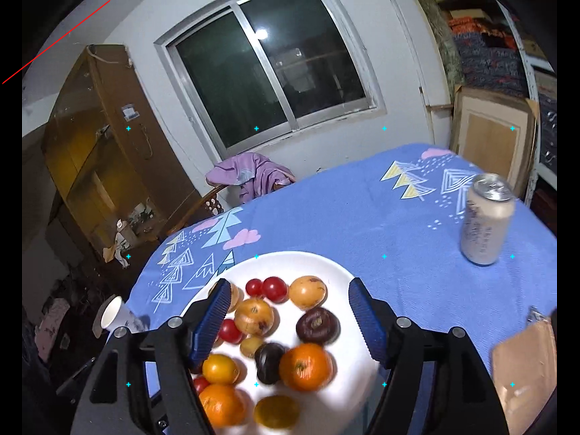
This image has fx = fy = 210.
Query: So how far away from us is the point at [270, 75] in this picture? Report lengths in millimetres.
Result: 1016 mm.
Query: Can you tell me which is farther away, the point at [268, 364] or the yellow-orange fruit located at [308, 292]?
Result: The yellow-orange fruit located at [308, 292].
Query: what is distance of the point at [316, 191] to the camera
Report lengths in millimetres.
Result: 430 mm.
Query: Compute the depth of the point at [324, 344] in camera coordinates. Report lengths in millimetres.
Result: 177 mm.
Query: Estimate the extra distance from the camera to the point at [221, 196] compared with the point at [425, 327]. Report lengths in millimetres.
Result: 1217 mm.
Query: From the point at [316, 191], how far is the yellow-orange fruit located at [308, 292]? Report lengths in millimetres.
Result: 266 mm.
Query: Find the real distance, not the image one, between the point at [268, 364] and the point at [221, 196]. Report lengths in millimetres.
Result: 1349 mm.
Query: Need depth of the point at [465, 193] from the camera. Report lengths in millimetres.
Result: 242 mm.
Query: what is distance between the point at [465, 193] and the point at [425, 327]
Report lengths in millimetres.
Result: 234 mm.
